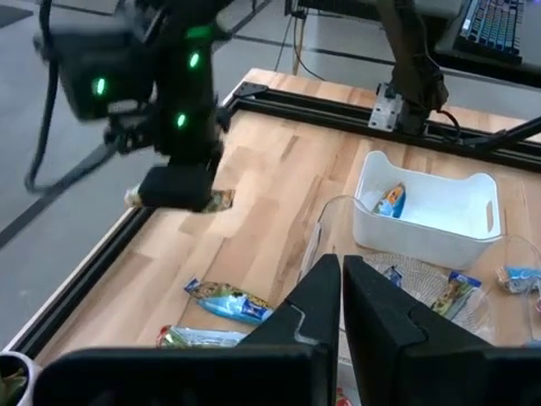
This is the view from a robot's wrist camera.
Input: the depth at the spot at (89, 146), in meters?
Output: Depth: 2.135 m.
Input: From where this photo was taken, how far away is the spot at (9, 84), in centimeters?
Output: It's roughly 261.2 cm from the lens.
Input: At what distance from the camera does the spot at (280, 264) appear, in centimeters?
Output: Depth: 51.8 cm.
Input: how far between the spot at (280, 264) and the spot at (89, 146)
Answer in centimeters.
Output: About 195.1 cm.
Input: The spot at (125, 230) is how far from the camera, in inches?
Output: I'd say 22.0 in.
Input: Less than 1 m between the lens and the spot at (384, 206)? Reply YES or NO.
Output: YES
